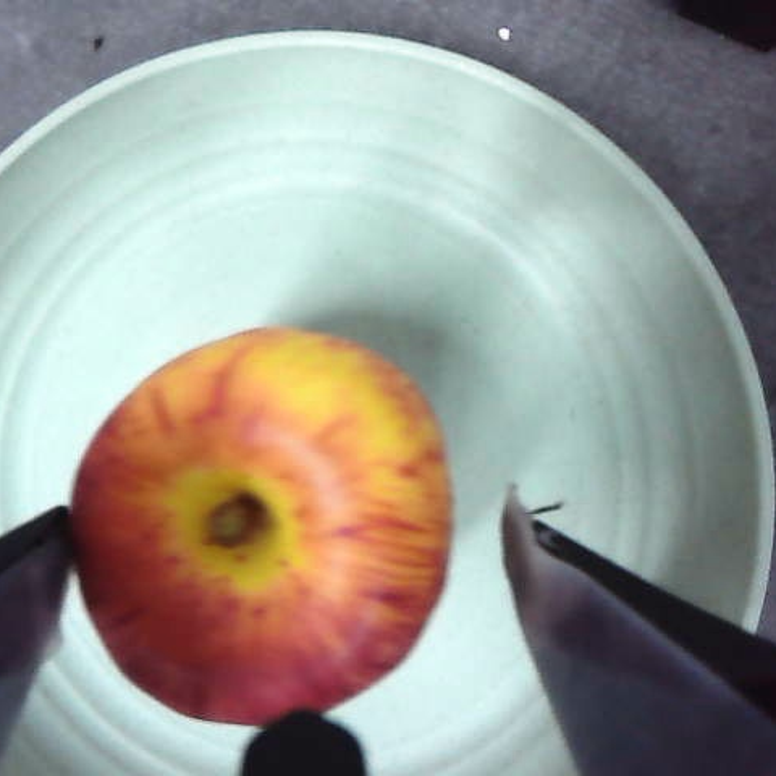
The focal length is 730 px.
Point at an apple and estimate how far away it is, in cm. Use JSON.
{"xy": [264, 493], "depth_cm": 11.0}
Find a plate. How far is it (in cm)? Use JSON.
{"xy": [382, 193], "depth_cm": 18.0}
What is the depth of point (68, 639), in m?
0.182
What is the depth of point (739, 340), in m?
0.153
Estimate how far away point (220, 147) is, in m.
0.180
